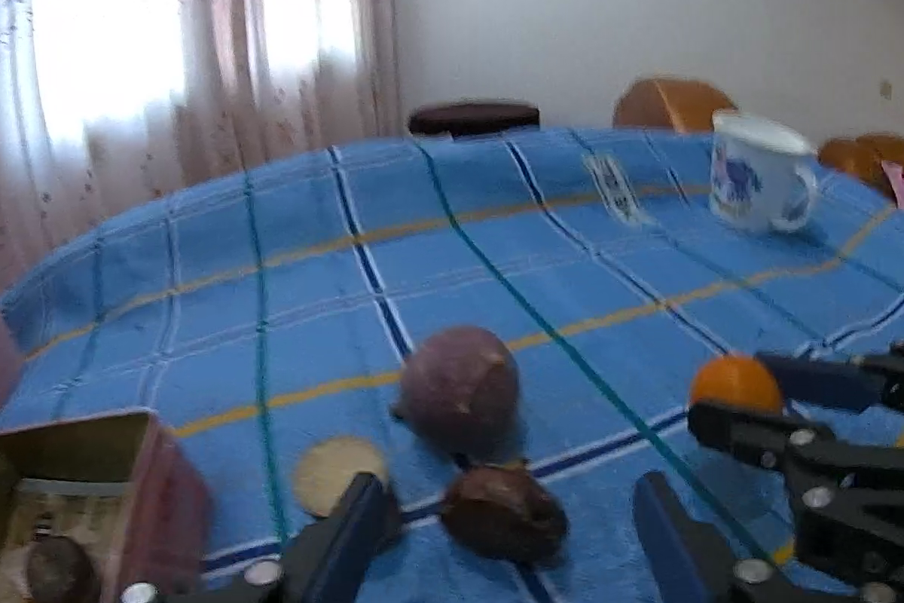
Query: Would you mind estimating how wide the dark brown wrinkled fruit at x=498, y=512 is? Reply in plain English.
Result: Around 0.040 m across.
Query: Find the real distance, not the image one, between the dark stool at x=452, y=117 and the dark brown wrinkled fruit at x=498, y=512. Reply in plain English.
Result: ~2.023 m
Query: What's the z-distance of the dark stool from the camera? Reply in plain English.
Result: Somewhere near 1.801 m.
